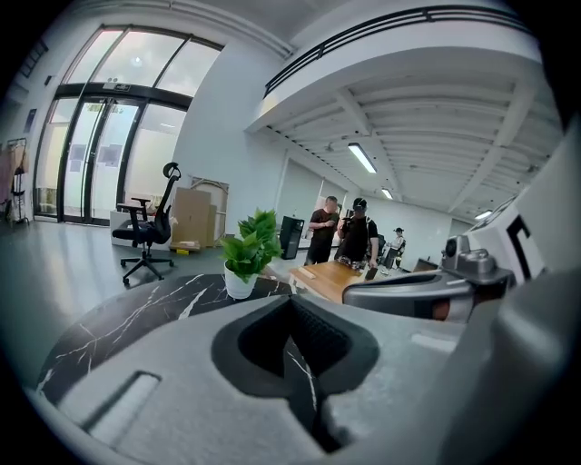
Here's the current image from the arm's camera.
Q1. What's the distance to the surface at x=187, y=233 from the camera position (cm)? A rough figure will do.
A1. around 206 cm

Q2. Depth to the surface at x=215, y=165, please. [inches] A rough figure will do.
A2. around 91 in

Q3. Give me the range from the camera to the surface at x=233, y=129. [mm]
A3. around 2299 mm

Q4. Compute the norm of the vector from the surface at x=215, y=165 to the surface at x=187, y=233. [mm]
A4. around 1381 mm

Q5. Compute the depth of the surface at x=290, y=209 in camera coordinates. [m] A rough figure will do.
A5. around 3.79 m

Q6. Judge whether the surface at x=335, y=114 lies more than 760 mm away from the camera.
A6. yes

